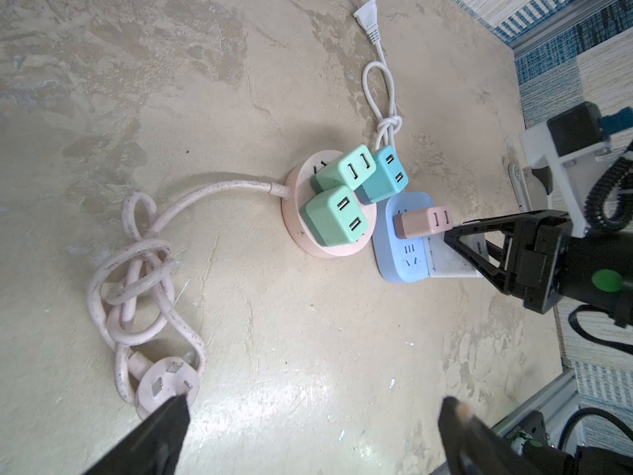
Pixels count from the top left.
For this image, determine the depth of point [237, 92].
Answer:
Roughly 250 mm.
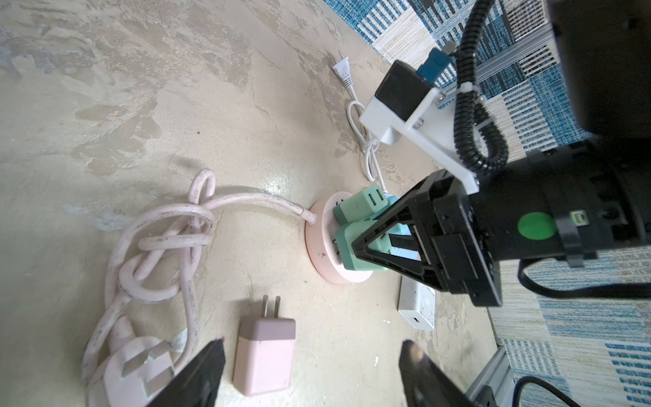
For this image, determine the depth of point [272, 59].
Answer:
Roughly 307 mm.
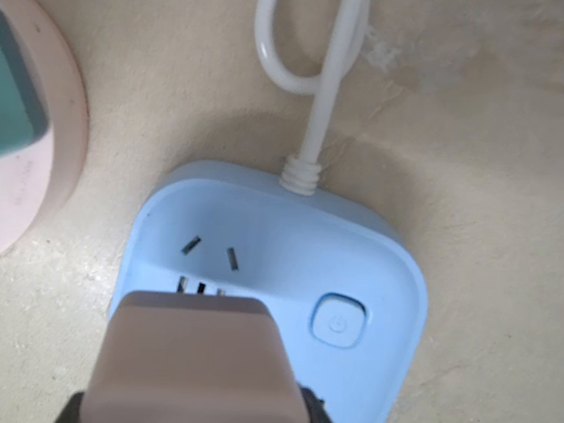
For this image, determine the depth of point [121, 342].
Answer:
Roughly 87 mm.
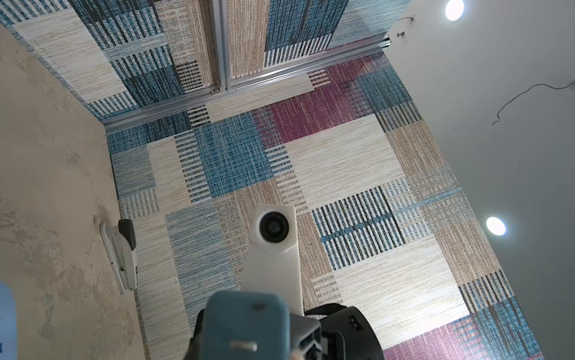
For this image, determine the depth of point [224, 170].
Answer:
Roughly 783 mm.
